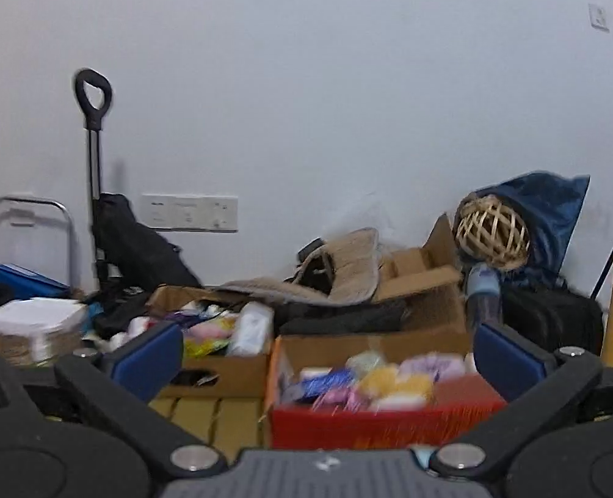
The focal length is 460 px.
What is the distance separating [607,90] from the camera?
3.934 feet

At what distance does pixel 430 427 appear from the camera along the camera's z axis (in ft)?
1.459

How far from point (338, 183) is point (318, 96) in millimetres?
233

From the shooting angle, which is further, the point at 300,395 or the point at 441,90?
the point at 441,90

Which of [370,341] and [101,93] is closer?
[370,341]

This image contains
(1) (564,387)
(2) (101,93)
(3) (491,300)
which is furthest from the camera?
(2) (101,93)

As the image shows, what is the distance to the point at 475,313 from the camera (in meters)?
0.824

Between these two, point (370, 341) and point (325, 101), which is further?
point (325, 101)

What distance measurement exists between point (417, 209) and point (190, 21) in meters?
0.798

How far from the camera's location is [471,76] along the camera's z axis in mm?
1158

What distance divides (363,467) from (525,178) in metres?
1.173

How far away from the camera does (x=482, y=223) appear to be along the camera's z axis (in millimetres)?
1076

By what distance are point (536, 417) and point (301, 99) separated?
1144mm

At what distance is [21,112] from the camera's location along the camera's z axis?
1.068 m

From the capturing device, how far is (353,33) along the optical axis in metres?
1.116

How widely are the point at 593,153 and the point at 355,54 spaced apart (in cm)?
82.4

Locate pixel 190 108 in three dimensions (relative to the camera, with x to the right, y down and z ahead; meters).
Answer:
(-0.305, -0.359, 1.117)

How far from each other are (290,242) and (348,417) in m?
0.777

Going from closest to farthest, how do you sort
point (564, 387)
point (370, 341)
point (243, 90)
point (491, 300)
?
point (564, 387), point (370, 341), point (491, 300), point (243, 90)

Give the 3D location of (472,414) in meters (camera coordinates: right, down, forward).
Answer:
(0.173, 0.179, 0.442)

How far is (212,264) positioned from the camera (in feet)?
3.894

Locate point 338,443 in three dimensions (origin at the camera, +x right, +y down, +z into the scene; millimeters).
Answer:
(31, 205, 449)

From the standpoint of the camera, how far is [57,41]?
1046mm
